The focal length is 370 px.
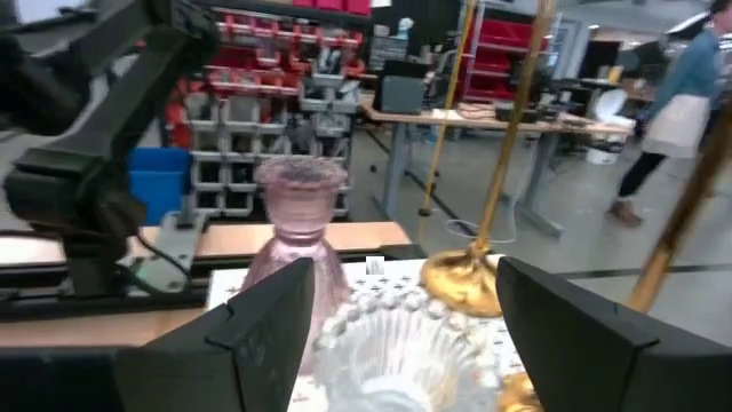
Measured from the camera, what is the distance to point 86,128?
33.3cm

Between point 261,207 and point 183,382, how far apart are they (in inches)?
84.73

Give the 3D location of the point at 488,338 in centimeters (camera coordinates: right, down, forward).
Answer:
(6.7, 7.1, 20.4)

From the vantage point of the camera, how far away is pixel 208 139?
192.2 centimetres

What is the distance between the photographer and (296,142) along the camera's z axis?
81.06 inches

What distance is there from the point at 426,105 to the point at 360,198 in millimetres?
936

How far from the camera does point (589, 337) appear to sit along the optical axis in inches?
2.65

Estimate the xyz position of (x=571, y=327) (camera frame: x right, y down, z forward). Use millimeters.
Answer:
(40, 23, 72)

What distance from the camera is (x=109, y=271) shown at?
366 millimetres

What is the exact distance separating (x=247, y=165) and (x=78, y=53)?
1765 mm

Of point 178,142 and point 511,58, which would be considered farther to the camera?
point 511,58

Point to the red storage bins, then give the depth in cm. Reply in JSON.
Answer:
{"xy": [269, 52], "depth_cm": 185.7}

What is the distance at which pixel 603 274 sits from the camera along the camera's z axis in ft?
7.25

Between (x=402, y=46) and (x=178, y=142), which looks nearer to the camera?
(x=178, y=142)

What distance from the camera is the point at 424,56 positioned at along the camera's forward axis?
176.20 inches

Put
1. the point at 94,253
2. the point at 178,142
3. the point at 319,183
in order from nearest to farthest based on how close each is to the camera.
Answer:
the point at 319,183 → the point at 94,253 → the point at 178,142

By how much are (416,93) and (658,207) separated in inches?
112.80

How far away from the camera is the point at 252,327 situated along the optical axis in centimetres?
6.5
